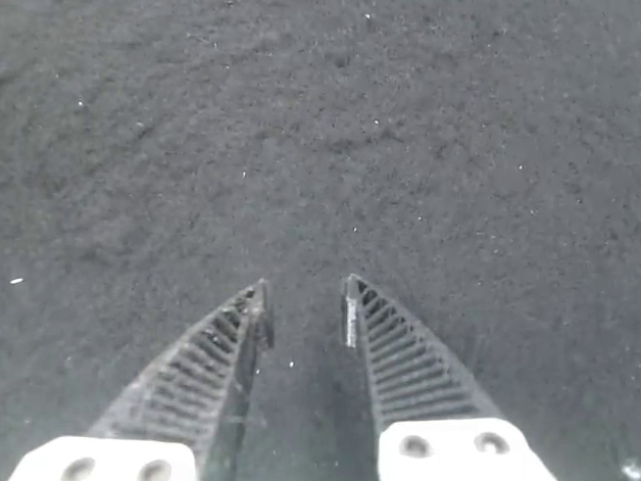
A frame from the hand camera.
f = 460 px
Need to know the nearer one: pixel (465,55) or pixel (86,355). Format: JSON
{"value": "pixel (86,355)"}
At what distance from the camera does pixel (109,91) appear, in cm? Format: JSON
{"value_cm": 16.3}
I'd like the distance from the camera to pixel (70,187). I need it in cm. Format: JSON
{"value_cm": 15.5}
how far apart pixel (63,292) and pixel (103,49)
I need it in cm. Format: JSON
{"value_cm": 8.7}
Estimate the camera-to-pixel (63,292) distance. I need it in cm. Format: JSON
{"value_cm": 14.8}
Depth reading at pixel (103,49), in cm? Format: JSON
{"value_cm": 16.6}
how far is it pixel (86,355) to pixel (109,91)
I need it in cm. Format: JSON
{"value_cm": 9.1}
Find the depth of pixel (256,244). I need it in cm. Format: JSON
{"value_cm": 16.0}
